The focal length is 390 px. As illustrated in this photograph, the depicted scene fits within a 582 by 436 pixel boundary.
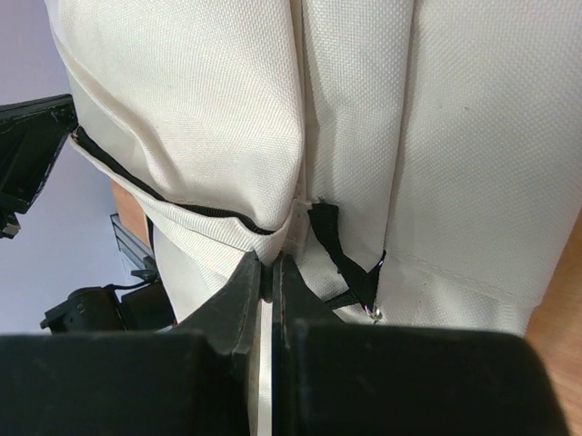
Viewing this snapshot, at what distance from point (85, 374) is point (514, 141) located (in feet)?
0.375

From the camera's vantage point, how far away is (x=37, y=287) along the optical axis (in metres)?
0.689

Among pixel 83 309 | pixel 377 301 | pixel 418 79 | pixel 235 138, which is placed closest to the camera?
pixel 418 79

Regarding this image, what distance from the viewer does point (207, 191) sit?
16.0 centimetres

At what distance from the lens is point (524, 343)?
35 millimetres

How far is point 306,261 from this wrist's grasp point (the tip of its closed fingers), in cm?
2.4

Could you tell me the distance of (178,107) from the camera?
0.147 m

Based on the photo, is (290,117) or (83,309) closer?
(290,117)

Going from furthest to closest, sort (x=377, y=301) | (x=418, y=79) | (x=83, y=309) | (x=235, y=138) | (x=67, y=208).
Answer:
(x=67, y=208), (x=83, y=309), (x=377, y=301), (x=235, y=138), (x=418, y=79)

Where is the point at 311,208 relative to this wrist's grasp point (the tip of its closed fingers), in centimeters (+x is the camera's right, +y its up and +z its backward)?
(2.3, 2.1, 0.4)

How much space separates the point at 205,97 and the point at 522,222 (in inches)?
4.29

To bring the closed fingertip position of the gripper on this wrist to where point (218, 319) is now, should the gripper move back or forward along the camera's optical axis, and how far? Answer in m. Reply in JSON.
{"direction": "back", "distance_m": 0.066}

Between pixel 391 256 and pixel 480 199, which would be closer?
pixel 480 199

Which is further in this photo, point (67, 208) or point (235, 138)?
point (67, 208)

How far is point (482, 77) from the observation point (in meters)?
0.105

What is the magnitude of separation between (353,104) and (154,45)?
2.92 inches

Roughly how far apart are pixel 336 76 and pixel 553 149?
6.1 cm

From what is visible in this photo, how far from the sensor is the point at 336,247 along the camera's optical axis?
5.86 inches

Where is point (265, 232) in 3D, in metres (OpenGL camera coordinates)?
(-0.010, -0.005, -0.143)

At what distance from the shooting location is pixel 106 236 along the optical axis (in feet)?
2.456

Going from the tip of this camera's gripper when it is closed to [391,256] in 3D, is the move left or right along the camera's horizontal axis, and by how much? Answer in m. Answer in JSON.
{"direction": "right", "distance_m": 0.054}

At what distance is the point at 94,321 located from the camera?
440mm

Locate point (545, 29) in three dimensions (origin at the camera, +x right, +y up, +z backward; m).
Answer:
(0.059, 0.044, -0.093)

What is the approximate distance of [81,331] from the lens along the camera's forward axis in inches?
17.02

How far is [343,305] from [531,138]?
0.291 ft

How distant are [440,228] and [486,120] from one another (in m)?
0.039

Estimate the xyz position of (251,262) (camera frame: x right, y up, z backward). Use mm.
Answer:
(-13, -15, -129)
